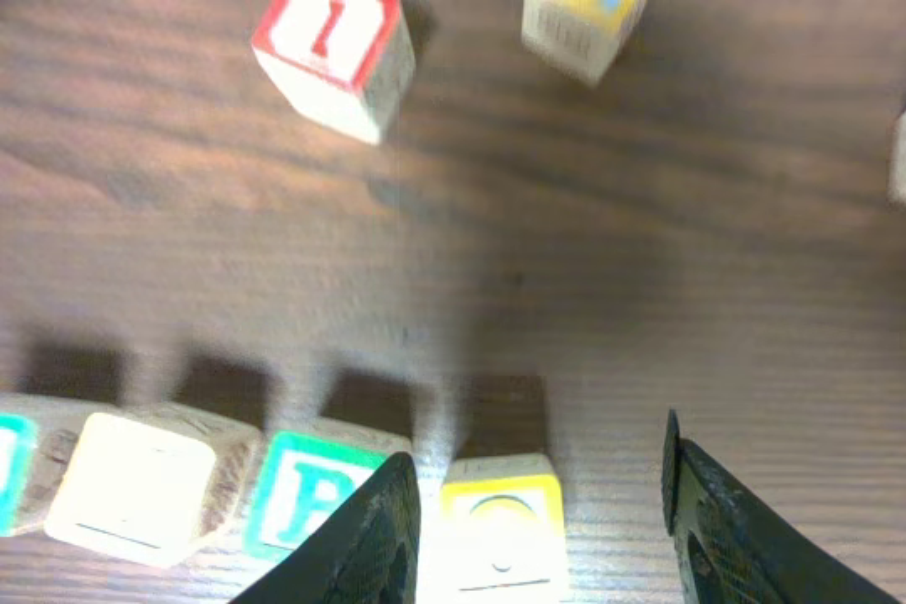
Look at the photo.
[request] Is the target, the block at (333, 51), left or right of where the fingers are?
[reply] left
[request] In the end effector's frame, what displacement reaches the wooden cube at (576, 31), in mm?
[reply] right: 13 mm, up: 77 mm and forward: 106 mm
[request] Which vertical adjustment, up or down in the camera picture, aims the jaws straight at the block at (333, 51)?
[reply] up
